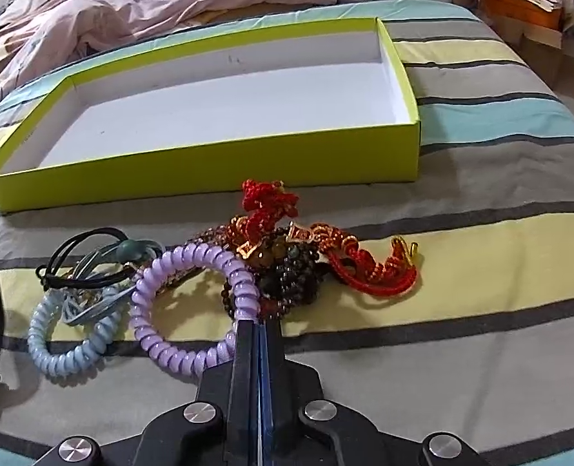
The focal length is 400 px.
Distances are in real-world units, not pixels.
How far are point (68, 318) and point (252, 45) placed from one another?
0.792 feet

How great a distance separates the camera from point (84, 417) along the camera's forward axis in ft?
0.43

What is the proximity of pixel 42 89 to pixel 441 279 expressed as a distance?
1.544 feet

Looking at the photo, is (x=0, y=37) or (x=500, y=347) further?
(x=0, y=37)

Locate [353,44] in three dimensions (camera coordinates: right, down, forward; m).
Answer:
(0.053, -0.144, 0.276)

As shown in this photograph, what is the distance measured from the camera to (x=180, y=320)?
158 millimetres

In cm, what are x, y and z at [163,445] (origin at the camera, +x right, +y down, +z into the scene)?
(-2.3, 4.0, 6.5)

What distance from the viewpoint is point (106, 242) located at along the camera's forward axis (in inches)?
7.72

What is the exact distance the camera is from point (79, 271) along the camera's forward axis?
0.17m

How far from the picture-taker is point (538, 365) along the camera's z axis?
0.12 m

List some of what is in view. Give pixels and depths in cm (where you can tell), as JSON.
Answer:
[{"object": "empty yellow-green box lid", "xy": [206, 169], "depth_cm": 19.2}, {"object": "light blue coil tie", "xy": [67, 339]}, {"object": "purple coil tie", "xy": [193, 304]}]

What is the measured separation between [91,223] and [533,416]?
23.3 centimetres

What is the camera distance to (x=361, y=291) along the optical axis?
15.4 cm

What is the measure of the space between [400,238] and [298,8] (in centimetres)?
109.9

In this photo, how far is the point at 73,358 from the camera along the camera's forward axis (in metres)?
0.14

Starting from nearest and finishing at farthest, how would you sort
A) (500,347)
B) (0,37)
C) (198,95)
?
(500,347) < (198,95) < (0,37)

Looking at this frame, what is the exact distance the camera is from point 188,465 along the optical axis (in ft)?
0.21

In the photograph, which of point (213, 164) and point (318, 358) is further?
point (213, 164)
